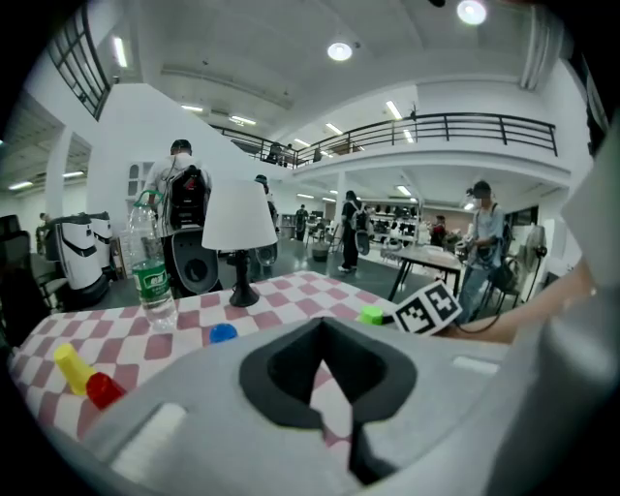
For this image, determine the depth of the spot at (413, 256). approximately 1.27 m
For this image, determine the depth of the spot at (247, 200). approximately 0.32 m
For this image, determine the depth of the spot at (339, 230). approximately 3.30 m
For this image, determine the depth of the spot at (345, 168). approximately 3.46 m
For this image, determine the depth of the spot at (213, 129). approximately 1.95 m
